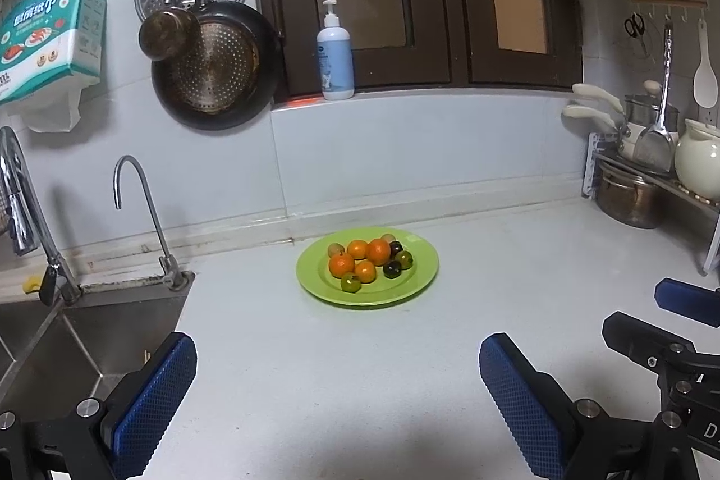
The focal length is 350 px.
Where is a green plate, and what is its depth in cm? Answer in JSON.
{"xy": [312, 268], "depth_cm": 53.3}
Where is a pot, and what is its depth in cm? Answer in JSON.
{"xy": [627, 197], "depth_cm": 53.6}
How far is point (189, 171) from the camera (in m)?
0.586
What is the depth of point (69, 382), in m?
0.502
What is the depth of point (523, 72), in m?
0.635
